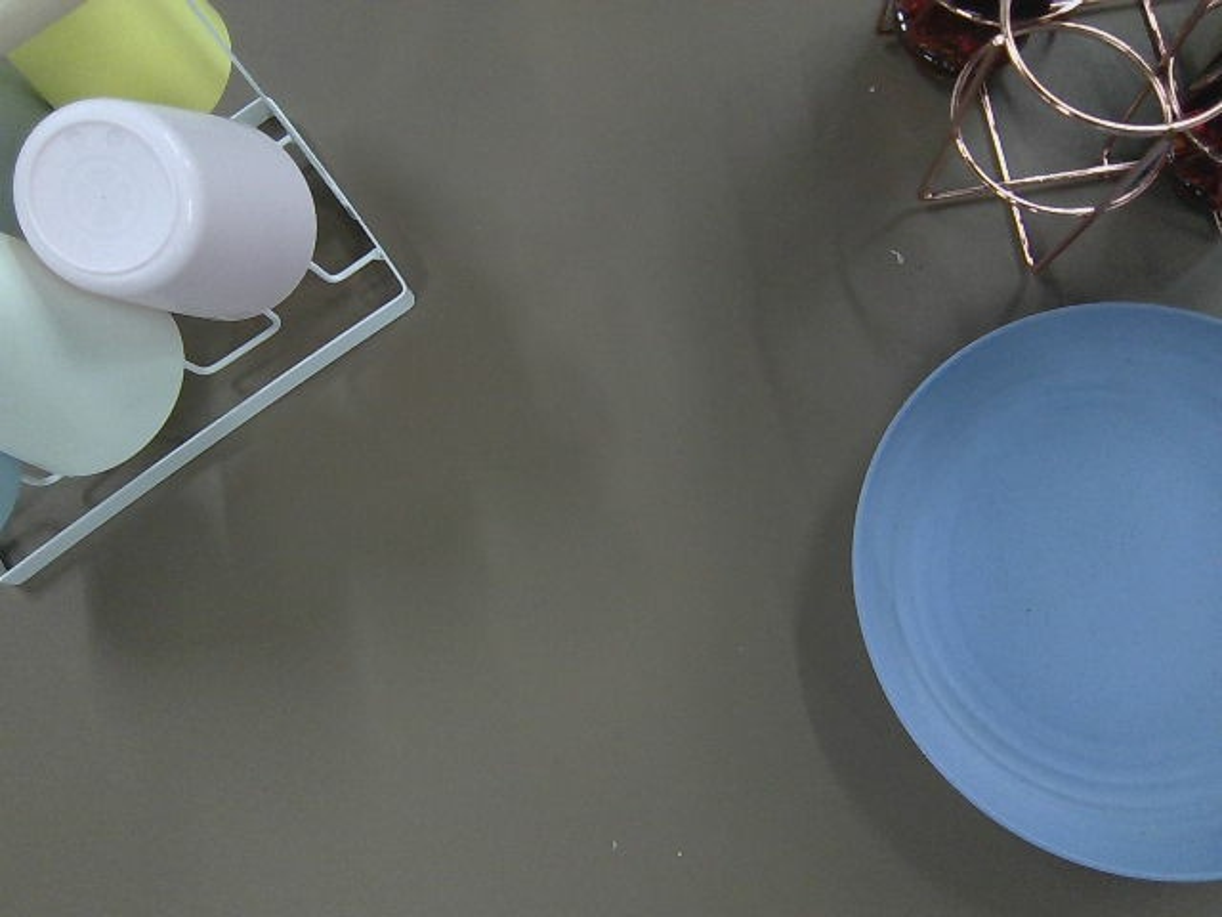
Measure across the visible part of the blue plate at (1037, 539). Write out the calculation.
Real size ≈ 21.2 cm
Opposite edges: (1037, 316), (1037, 843)
Size in pixels = 843 - 316 = 527 px
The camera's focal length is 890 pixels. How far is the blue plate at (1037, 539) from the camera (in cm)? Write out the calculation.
Depth = focal length · real size / size in pixels = 890 · 21.2 / 527 = 35.8 cm
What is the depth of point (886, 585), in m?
0.373
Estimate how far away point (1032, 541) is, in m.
0.380
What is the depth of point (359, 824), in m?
0.375
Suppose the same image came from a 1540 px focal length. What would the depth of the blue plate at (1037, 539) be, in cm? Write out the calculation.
Depth = focal length · real size / size in pixels = 1540 · 21.2 / 527 = 62.0 cm
